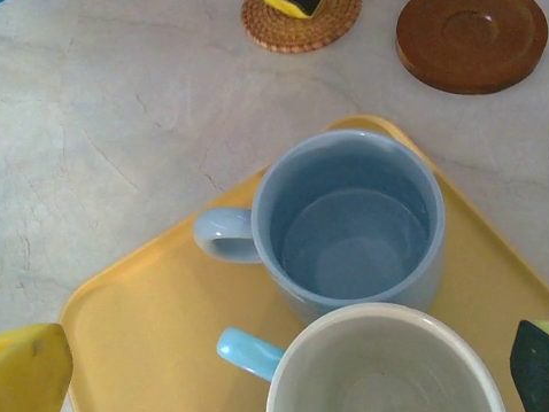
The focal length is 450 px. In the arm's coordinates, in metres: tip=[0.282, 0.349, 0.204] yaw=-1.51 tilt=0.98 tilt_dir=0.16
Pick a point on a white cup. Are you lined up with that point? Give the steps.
White cup: pixel (387, 398)
Spot straight below the gripper: (335, 392)
Gap right in the picture ~ 0.026 m
Gap up in the picture ~ -0.001 m
Picture right, in the arm's axes = (cos(yaw), sin(yaw)) = (cos(-1.51), sin(-1.51)) = (0.061, -0.998)
Picture up, in the arm's axes = (-sin(yaw), cos(yaw)) = (0.998, 0.061)
Move = gap right * picture right + gap up * picture up = 0.026 * (0.061, -0.998) + (-0.001) * (0.998, 0.061) = (0.001, -0.026) m
Target = tip + move = (0.282, 0.349) + (0.001, -0.026) = (0.283, 0.323) m
Length of the move = sqrt(0.001**2 + (-0.026)**2) = 0.026 m
Lined up (within 0.02 m)? 0.026 >= 0.02, so no
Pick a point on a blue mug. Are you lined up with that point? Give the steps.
Blue mug: pixel (349, 219)
Spot straight below the gripper: (335, 392)
Gap right in the picture ~ 0.013 m
Gap up in the picture ~ 0.104 m
Picture right, in the arm's axes = (cos(yaw), sin(yaw)) = (cos(-1.51), sin(-1.51)) = (0.061, -0.998)
Picture up, in the arm's axes = (-sin(yaw), cos(yaw)) = (0.998, 0.061)
Move = gap right * picture right + gap up * picture up = 0.013 * (0.061, -0.998) + 0.104 * (0.998, 0.061) = (0.105, -0.007) m
Target = tip + move = (0.282, 0.349) + (0.105, -0.007) = (0.387, 0.342) m
Length of the move = sqrt(0.105**2 + (-0.007)**2) = 0.105 m
Lined up (within 0.02 m)? 0.105 >= 0.02, so no
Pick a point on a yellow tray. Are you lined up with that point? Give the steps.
Yellow tray: pixel (151, 324)
Spot straight below the gripper: (335, 392)
Gap right in the picture ~ -0.120 m
Gap up in the picture ~ 0.045 m
Picture right, in the arm's axes = (cos(yaw), sin(yaw)) = (cos(-1.51), sin(-1.51)) = (0.061, -0.998)
Picture up, in the arm's axes = (-sin(yaw), cos(yaw)) = (0.998, 0.061)
Move = gap right * picture right + gap up * picture up = -0.120 * (0.061, -0.998) + 0.045 * (0.998, 0.061) = (0.038, 0.123) m
Target = tip + move = (0.282, 0.349) + (0.038, 0.123) = (0.320, 0.472) m
Length of the move = sqrt(0.038**2 + 0.123**2) = 0.129 m
Lined up (within 0.02 m)? 0.129 >= 0.02, so no
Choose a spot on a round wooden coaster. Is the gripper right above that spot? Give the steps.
Round wooden coaster: pixel (472, 33)
Spot straight below the gripper: (335, 392)
Gap right in the picture ~ 0.118 m
Gap up in the picture ~ 0.248 m
Picture right, in the arm's axes = (cos(yaw), sin(yaw)) = (cos(-1.51), sin(-1.51)) = (0.061, -0.998)
Picture up, in the arm's axes = (-sin(yaw), cos(yaw)) = (0.998, 0.061)
Move = gap right * picture right + gap up * picture up = 0.118 * (0.061, -0.998) + 0.248 * (0.998, 0.061) = (0.255, -0.103) m
Target = tip + move = (0.282, 0.349) + (0.255, -0.103) = (0.537, 0.246) m
Length of the move = sqrt(0.255**2 + (-0.103)**2) = 0.275 m
Lined up (within 0.02 m)? 0.275 >= 0.02, so no
